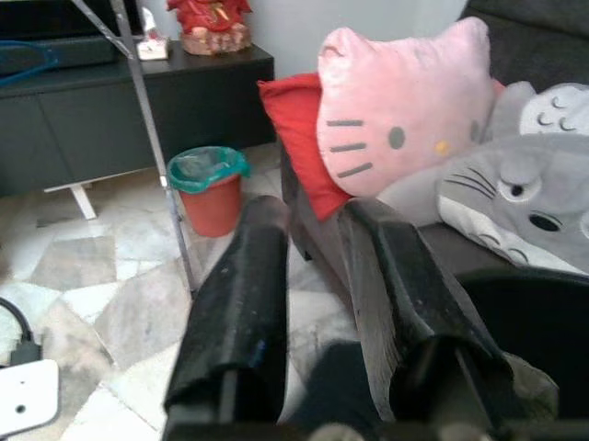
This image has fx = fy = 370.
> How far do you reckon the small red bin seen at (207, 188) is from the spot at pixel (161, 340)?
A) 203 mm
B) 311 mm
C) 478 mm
C) 478 mm
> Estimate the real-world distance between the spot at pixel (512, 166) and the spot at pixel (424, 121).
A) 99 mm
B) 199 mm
B) 199 mm
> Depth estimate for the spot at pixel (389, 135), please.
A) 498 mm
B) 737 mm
B) 737 mm
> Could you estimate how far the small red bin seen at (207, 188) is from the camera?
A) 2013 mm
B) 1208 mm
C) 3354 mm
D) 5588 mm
B) 1208 mm
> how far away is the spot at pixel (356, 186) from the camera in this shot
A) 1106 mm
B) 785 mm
B) 785 mm
